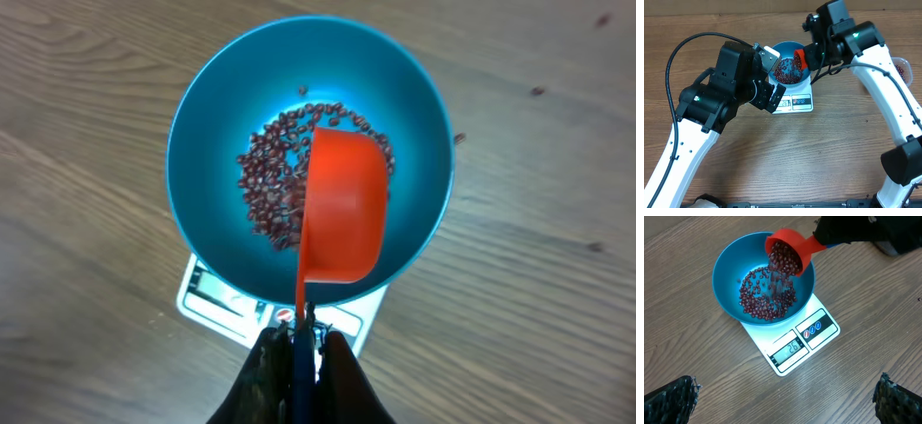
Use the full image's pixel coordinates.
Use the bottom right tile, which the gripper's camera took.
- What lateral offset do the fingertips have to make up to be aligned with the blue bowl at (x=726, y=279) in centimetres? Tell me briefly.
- Something like 10.9 centimetres left.
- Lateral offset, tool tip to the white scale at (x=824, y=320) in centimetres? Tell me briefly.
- Looks like 7.3 centimetres right.
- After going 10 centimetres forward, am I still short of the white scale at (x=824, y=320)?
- yes
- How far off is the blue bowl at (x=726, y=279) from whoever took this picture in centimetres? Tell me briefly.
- 33.7 centimetres, roughly.
